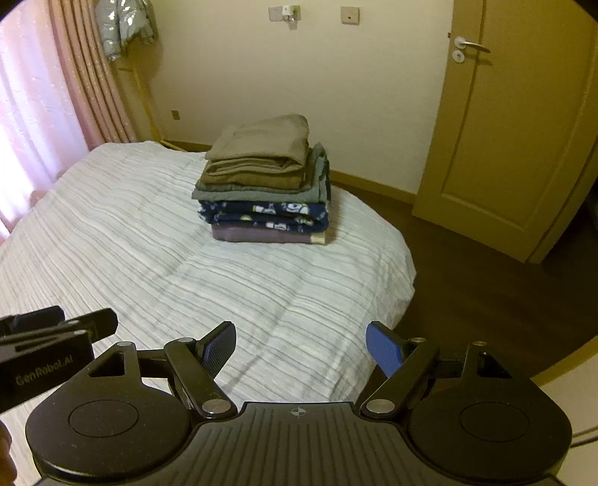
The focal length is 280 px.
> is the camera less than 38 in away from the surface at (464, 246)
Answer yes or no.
No.
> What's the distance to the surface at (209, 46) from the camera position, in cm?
132.1 cm from the camera.
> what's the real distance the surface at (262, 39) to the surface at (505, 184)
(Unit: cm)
Somewhere around 149.6 cm.
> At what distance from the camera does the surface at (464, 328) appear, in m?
Looks like 1.075 m.
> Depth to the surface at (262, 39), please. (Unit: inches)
Around 46.8 in.
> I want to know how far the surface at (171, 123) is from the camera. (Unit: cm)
199.5 cm from the camera.
